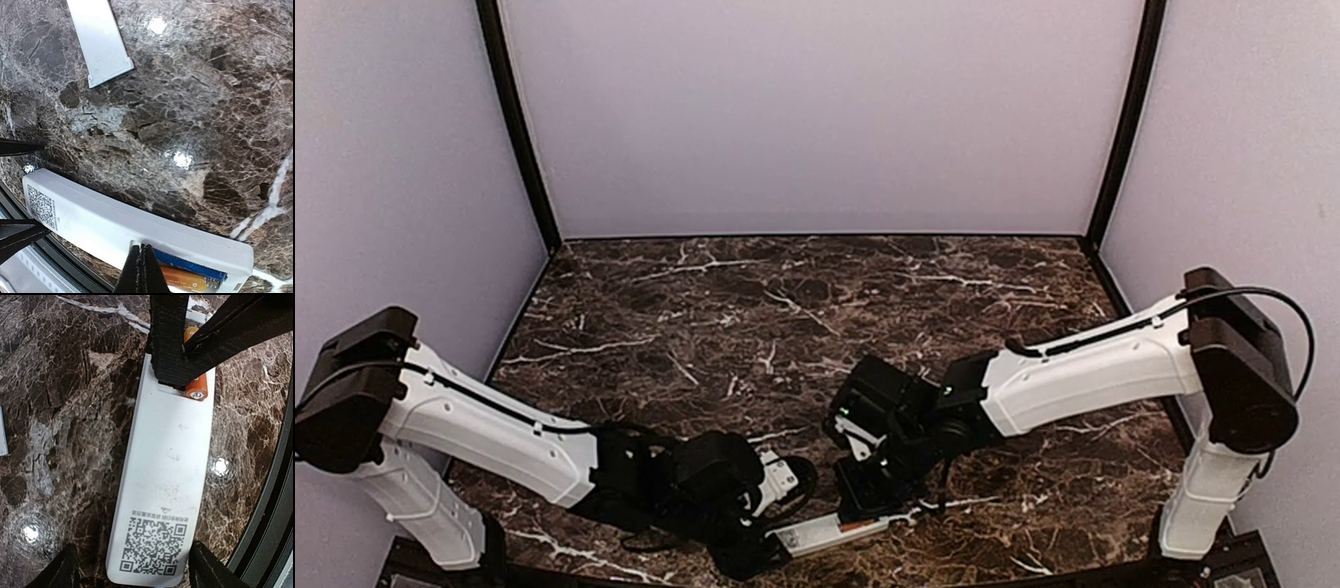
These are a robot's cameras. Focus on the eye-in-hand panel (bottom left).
Prompt: How far to the left or right of where the gripper is pointing is the white remote control @ <169, 478>?
Response: 1.4 cm right.

Prompt: From the gripper's perspective, how far above or below its aim is the batteries @ <197, 387>?
Response: 7.4 cm up.

Prompt: Approach-axis distance from fingertips to the white remote control @ <169, 478>, please.
Response: 0.9 cm.

Prompt: how far sideways is the batteries @ <197, 387> from the tool tip
Response: 2.8 cm right.

Prompt: In the direction the gripper is pointing, how far off is the batteries @ <197, 387>?
Response: 2.9 cm.

